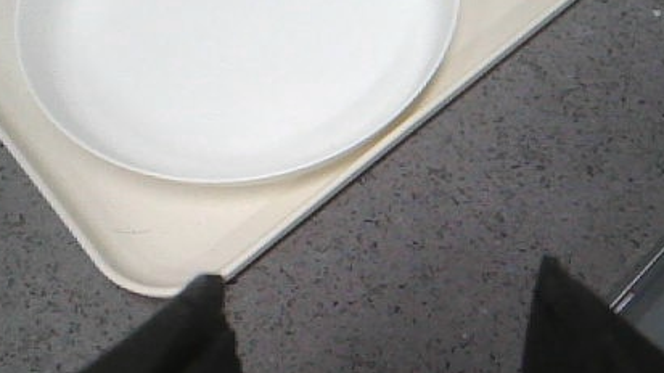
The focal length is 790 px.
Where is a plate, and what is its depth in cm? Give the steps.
Location: (235, 13)
Edges: (16, 9), (457, 9)
Apparent size = 457 - 16 = 441 px
True size ~ 18.4 cm
Depth = focal length * true size / apparent size = 790 * 18.4 / 441 = 33.0 cm
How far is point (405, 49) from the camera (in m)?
0.331
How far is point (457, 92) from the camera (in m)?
0.320
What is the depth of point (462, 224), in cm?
29.8
